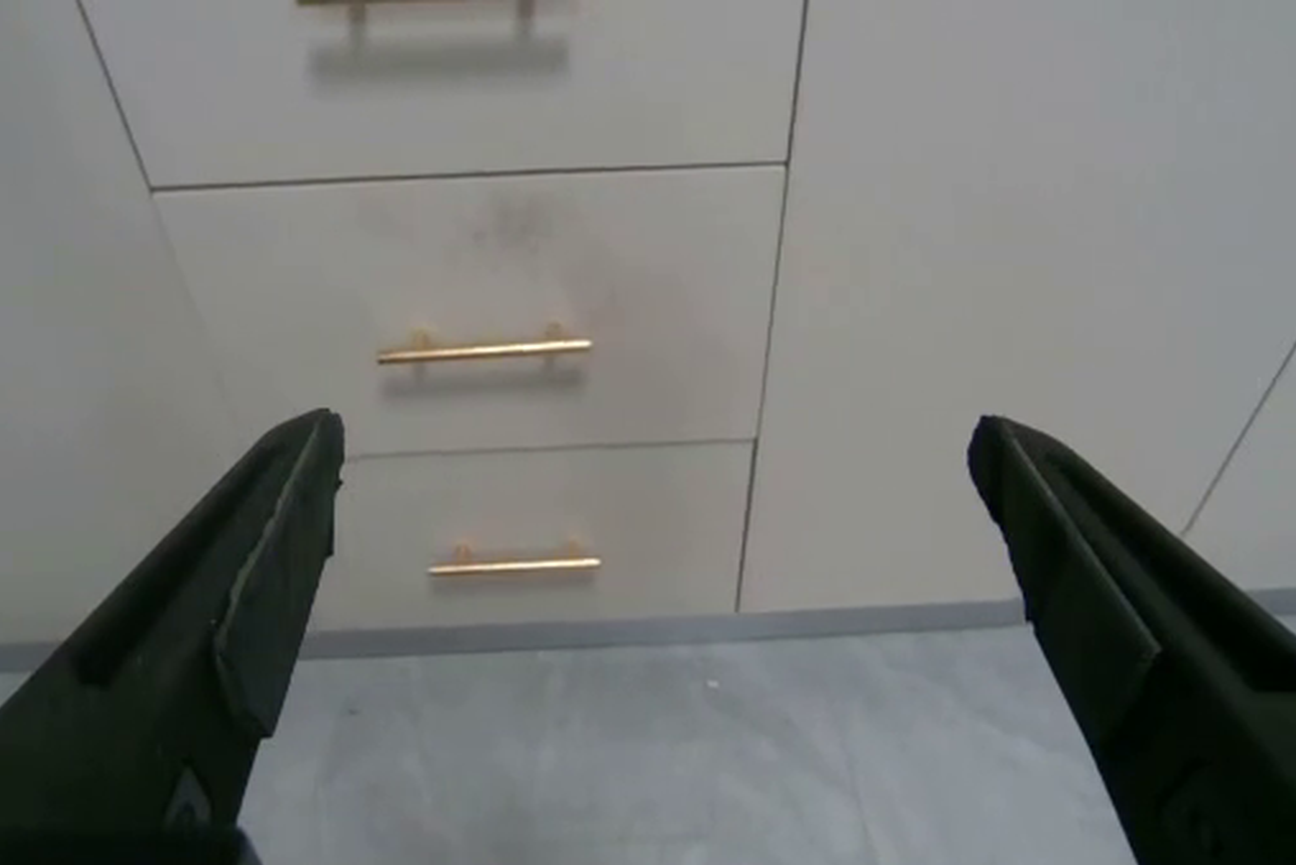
Query: Would the gold handle need to be nudged right or left to be horizontally centred in the image?
A. left B. right
Result: B. right
Query: Pretend the robot grabs the drawer located at 623,256 and brings it to the gold handle. Does the gripper carry it left or right in the frame?
A. left B. right
Result: A. left
